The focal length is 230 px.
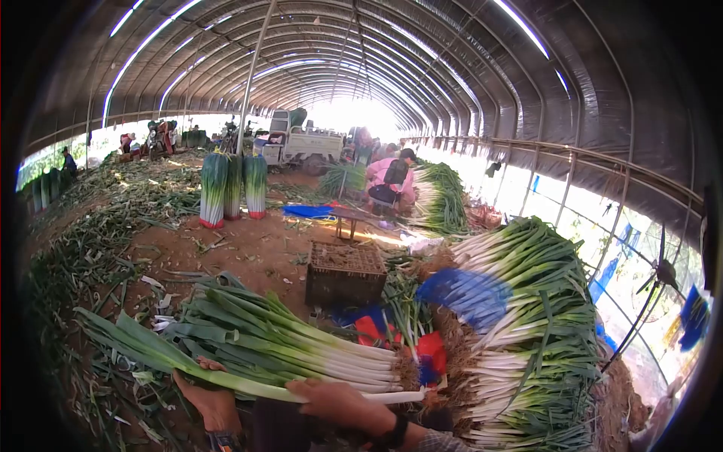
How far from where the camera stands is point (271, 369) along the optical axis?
528mm

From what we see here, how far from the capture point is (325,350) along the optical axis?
2.173 ft

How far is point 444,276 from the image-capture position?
1212mm

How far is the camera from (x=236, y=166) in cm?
180.1

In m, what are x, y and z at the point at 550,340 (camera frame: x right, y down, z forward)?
(0.841, 0.462, 0.737)

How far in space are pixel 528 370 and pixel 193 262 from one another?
2071 millimetres

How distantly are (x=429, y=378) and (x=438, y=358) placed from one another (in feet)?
0.418

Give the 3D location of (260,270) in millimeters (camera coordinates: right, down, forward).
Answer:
(-745, 215, 1495)

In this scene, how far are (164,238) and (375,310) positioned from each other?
1714 millimetres

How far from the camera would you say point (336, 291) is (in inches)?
53.50

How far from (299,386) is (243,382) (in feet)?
0.322

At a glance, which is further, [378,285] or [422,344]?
[378,285]

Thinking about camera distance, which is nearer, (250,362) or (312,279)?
(250,362)

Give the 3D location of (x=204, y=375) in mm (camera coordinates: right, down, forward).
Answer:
(-276, 232, 268)

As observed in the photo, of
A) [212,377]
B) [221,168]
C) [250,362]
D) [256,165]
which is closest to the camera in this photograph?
[212,377]

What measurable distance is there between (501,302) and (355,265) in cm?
84.3

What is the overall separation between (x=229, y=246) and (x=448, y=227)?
2.775m

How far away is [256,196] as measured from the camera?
2075 mm

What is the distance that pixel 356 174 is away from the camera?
3.032 metres

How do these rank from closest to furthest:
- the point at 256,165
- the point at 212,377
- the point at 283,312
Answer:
1. the point at 212,377
2. the point at 283,312
3. the point at 256,165

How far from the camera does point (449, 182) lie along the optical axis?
10.850 feet

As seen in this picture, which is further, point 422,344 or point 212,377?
point 422,344

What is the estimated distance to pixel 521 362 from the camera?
2.509 ft
